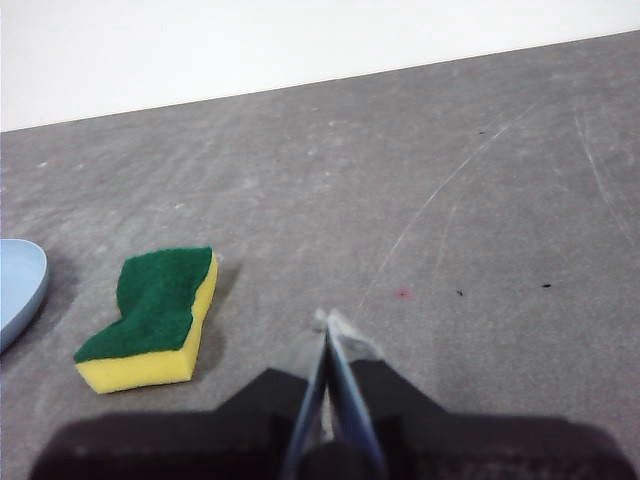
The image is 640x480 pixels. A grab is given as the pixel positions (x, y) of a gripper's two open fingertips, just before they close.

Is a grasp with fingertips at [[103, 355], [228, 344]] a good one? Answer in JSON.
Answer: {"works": true}

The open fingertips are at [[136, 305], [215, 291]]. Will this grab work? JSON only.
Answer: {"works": false, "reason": "too_narrow"}

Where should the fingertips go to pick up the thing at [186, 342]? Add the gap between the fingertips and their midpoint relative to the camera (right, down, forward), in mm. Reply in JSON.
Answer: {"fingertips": [[117, 313], [233, 283]], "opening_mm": 85, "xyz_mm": [-110, 43, 326]}

